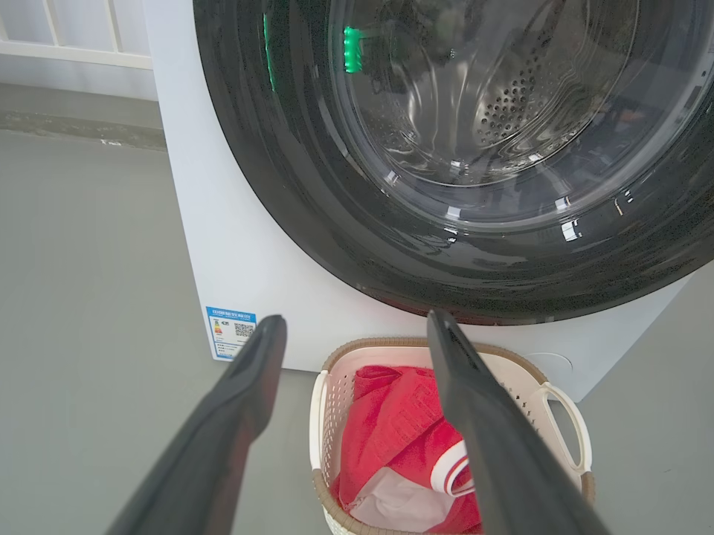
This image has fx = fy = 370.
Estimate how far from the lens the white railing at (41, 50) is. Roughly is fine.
It's 91 cm away.
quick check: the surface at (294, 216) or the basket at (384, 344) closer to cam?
The nearer one is the surface at (294, 216).
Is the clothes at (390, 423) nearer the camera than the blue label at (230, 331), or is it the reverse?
The clothes.
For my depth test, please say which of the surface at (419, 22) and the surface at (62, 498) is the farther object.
That would be the surface at (62, 498).
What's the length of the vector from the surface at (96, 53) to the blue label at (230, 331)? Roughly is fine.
Roughly 90 cm in a straight line.
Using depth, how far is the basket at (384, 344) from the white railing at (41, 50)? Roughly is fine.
The distance is about 117 cm.
